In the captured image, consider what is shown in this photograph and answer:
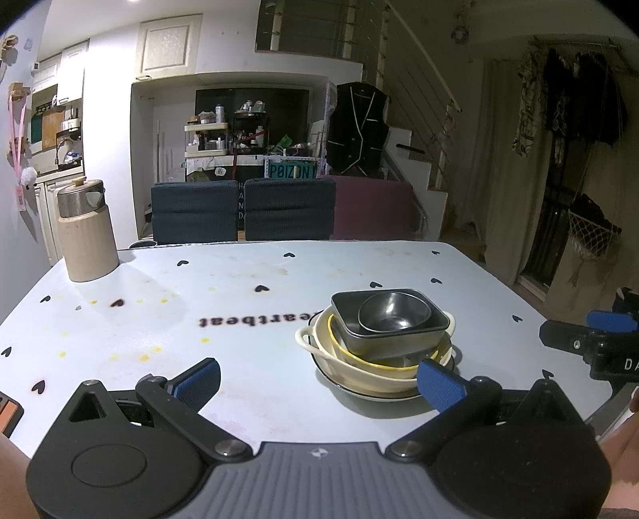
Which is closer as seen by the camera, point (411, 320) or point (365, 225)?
point (411, 320)

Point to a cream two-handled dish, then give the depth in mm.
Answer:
[320, 345], 339 mm

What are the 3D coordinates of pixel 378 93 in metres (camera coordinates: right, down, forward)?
(0.420, -1.419, 1.755)

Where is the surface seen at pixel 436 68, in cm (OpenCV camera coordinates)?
(91.8, -176.2, 171.8)

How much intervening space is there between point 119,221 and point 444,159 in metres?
2.655

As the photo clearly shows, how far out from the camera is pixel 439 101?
6.272 ft

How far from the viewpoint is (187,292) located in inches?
20.64

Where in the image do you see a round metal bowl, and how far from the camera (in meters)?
(393, 311), 0.380 meters

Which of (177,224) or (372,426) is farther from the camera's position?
(177,224)

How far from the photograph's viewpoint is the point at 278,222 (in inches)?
44.98

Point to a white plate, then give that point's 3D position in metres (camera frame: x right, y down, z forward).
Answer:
(360,393), at (0.044, 0.109, 0.307)

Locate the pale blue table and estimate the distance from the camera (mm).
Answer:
(248, 280), 584 mm

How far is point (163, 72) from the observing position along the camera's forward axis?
4.499ft

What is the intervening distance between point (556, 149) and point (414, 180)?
4.022ft

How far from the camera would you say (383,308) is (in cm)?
37.8

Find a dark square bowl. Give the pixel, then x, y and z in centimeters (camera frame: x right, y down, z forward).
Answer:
(399,337), at (8.7, 4.9, 31.4)

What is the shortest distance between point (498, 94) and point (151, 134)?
124.85 inches

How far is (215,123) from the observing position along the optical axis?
1771 millimetres

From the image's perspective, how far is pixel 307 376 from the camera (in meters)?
0.378

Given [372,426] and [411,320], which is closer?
[372,426]

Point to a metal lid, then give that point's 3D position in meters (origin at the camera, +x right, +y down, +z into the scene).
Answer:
(74, 202), at (-0.511, -0.188, 0.445)

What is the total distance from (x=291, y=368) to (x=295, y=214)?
87.1cm

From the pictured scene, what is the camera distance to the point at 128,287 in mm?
518
